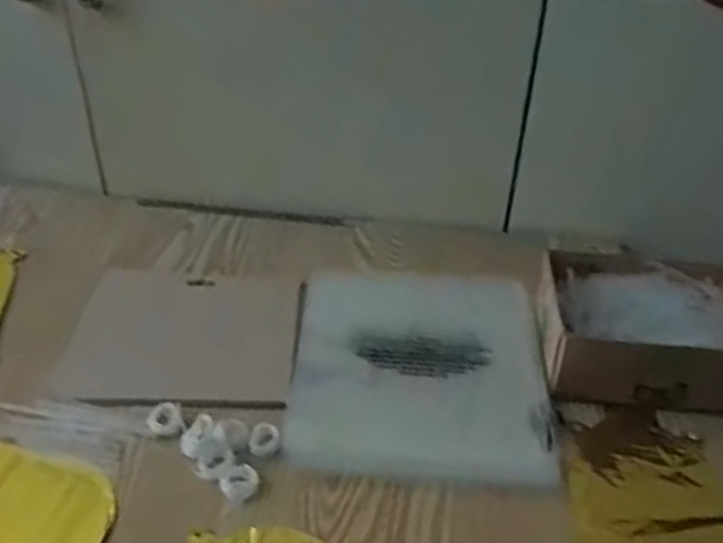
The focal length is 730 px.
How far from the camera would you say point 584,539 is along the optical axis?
19.89 inches

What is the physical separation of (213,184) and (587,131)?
1.725 feet

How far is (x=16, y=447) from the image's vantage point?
561 millimetres

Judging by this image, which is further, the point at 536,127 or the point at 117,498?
the point at 536,127

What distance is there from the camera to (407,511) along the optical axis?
1.724ft

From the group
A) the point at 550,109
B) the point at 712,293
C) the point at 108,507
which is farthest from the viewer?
the point at 550,109

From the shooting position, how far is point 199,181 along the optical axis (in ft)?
3.367

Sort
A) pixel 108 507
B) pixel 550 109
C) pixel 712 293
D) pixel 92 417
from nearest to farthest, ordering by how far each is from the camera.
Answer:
pixel 108 507, pixel 92 417, pixel 712 293, pixel 550 109

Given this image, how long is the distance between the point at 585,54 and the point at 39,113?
0.934m

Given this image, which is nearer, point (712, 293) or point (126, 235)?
point (712, 293)

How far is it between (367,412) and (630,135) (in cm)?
42.8

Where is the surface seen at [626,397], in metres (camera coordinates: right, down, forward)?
(0.224, 0.106, 0.614)

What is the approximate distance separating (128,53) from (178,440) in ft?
1.606

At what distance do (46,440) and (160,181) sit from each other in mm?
497

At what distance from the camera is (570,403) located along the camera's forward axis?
62.2cm

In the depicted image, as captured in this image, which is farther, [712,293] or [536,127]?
[536,127]

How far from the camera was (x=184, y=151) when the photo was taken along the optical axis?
3.232ft

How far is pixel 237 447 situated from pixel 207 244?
292 mm

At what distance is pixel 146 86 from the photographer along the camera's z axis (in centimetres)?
88.9

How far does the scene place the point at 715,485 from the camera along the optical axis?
553 mm

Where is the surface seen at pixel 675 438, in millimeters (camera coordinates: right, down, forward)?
(255, 135, 591)

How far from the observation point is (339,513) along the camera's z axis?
52.2cm

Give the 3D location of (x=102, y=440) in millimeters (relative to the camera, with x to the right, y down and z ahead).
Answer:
(-203, 132, 571)
